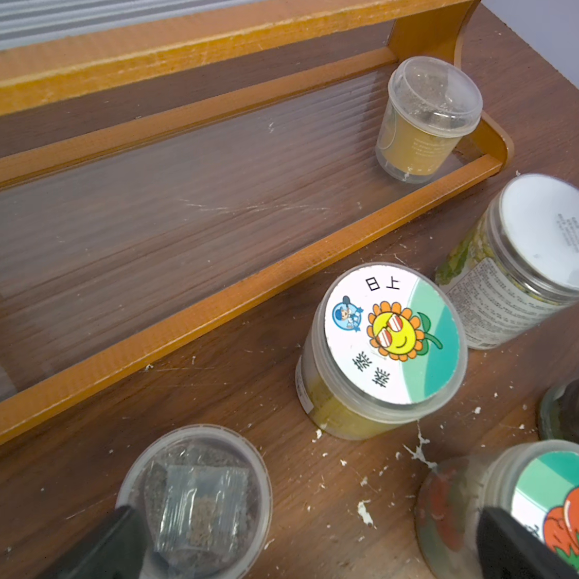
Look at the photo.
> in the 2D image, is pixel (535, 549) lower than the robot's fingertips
yes
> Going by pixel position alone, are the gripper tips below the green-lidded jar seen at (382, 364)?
yes
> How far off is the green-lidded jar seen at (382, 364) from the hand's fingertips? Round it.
9 cm
